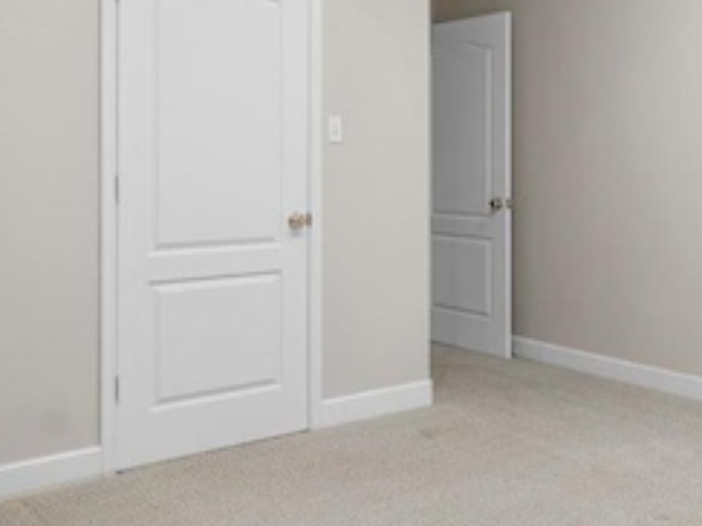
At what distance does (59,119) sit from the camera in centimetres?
344

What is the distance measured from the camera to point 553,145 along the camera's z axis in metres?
5.11

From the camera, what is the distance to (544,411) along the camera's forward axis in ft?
14.3

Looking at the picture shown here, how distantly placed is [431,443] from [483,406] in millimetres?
613

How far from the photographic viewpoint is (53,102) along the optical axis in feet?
11.2

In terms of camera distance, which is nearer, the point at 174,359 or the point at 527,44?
the point at 174,359

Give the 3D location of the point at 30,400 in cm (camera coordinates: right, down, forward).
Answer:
(-110, 46, 351)

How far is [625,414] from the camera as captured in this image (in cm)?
425

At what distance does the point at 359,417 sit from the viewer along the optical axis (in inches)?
169

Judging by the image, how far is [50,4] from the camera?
11.1ft

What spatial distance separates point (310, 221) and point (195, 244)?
20.6 inches

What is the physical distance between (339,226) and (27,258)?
51.6 inches

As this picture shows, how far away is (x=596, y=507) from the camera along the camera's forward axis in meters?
3.21

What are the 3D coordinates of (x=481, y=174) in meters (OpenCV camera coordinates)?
(0.78, -0.53, 5.54)

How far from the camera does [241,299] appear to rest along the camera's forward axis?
156 inches

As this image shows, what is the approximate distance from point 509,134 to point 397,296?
147 centimetres

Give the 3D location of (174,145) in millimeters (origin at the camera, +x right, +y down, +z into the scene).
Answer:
(-668, -461, 3706)

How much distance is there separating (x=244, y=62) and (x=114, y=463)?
160cm

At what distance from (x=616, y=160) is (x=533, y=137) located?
63cm
